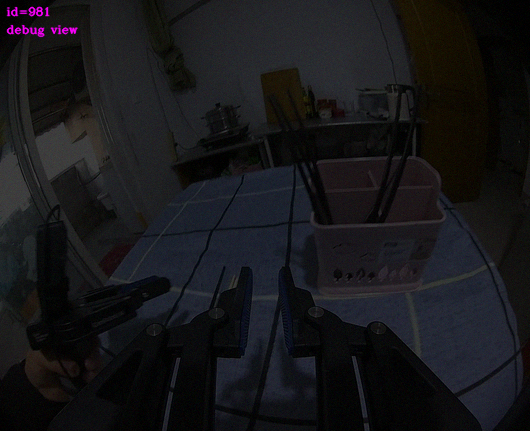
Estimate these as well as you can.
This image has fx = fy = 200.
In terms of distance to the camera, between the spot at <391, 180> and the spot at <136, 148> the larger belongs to the spot at <136, 148>.
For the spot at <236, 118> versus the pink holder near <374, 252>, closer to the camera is the pink holder near <374, 252>.
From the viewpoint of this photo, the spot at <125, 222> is 71.3 inches away.
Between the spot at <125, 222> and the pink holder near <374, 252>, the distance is 89.0 inches.
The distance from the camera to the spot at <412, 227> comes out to 6.0 inches.
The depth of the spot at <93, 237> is 92.9 inches.
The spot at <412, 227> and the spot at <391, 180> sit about 2.1 inches from each other.
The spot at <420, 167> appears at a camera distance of 7.4 inches.
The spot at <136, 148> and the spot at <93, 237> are 91.9 inches apart.
